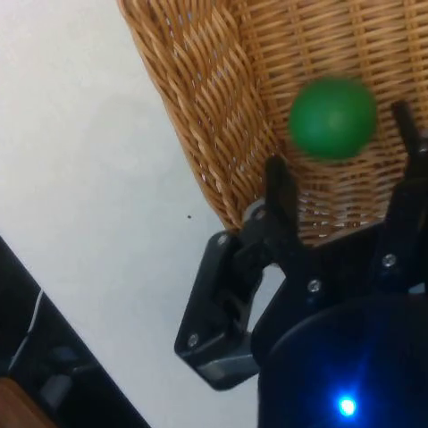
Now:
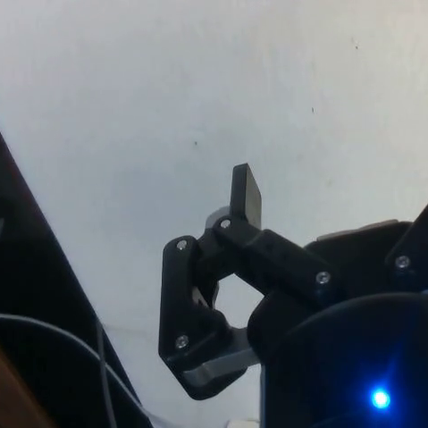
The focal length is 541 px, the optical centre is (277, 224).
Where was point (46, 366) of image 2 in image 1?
out of view
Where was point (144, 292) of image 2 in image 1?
out of view
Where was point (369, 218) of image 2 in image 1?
out of view
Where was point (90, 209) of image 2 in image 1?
out of view
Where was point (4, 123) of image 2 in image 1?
[113, 372]
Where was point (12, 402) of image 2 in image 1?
out of view
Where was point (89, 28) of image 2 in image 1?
[172, 296]
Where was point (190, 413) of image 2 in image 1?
out of view
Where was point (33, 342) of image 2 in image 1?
out of view
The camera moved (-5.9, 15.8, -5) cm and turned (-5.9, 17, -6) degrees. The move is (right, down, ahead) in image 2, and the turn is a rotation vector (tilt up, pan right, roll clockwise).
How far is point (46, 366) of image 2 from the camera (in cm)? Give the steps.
In image 1: out of view, so can't triangulate
Depth by eye ≈ 87.8 cm
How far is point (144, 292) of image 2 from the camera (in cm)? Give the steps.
In image 1: out of view, so can't triangulate
Depth by eye ≈ 66.2 cm
